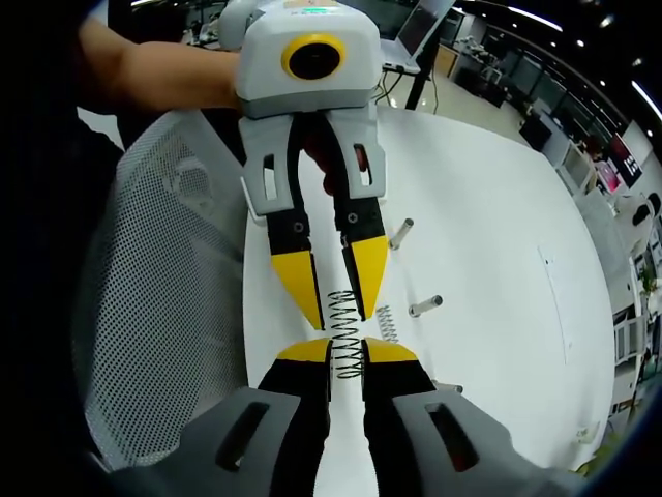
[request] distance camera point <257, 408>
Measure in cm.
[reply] 5.1
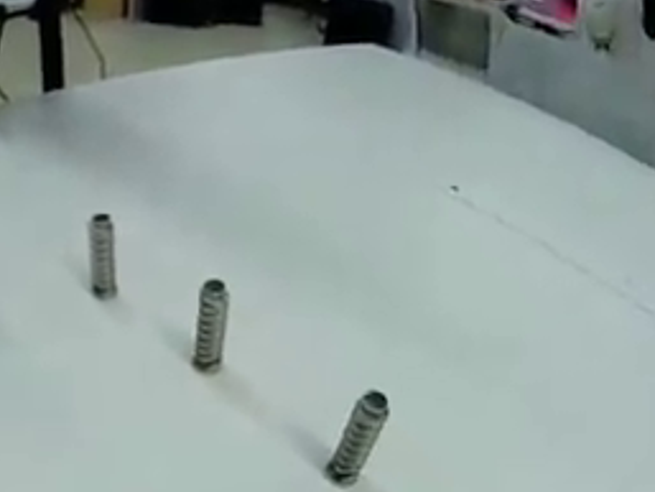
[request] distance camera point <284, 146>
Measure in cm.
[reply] 60.2
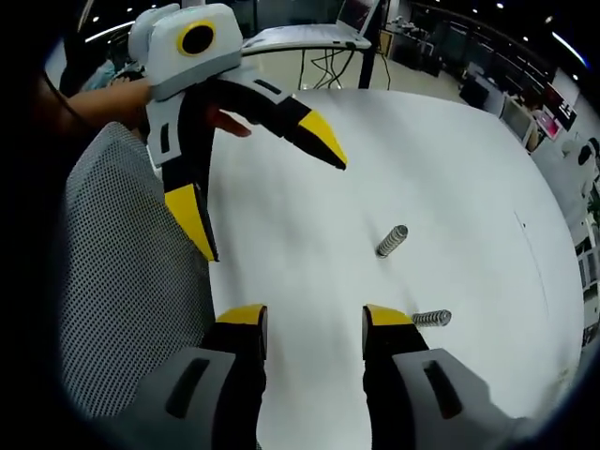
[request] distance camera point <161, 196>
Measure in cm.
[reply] 19.3
